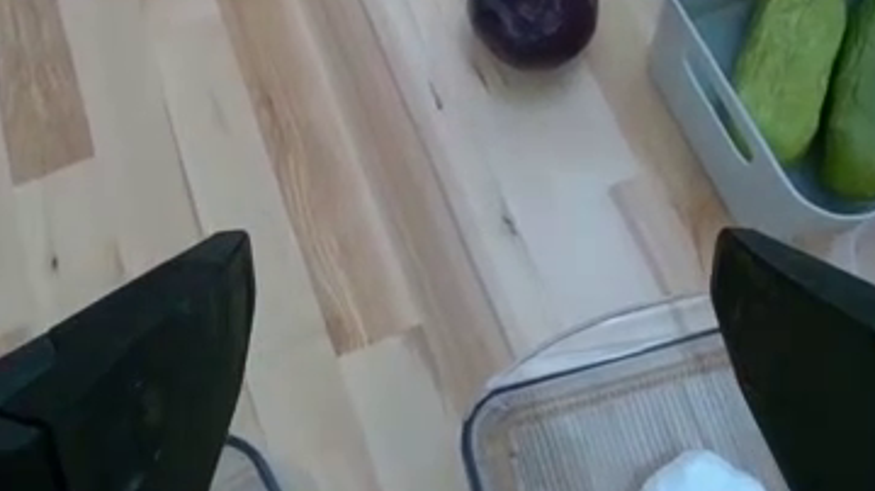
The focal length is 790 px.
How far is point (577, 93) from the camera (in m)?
0.417
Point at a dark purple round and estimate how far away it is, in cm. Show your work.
Pixel: (533, 3)
Edge pixels: (470, 6), (596, 6)
Apparent size = 596 − 470 = 126 px
True size ≈ 6.2 cm
Depth = focal length × true size ÷ apparent size = 790 × 6.2 ÷ 126 = 38.9 cm
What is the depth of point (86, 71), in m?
0.441
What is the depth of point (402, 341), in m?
0.377
